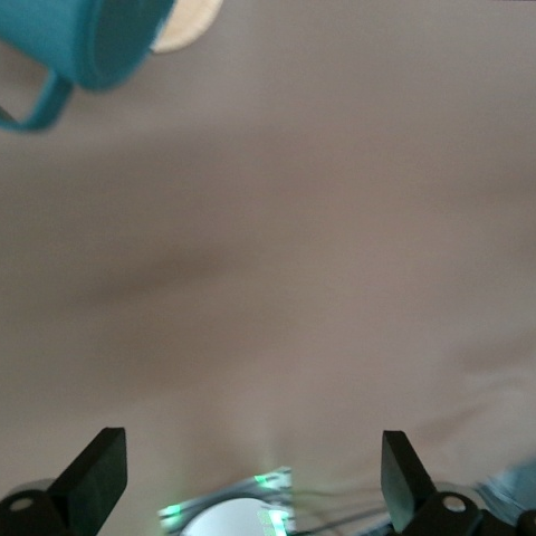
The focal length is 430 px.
How far off are the gripper fingertips from the cup seen at (74, 34) in centimetres?
=> 22.4 cm
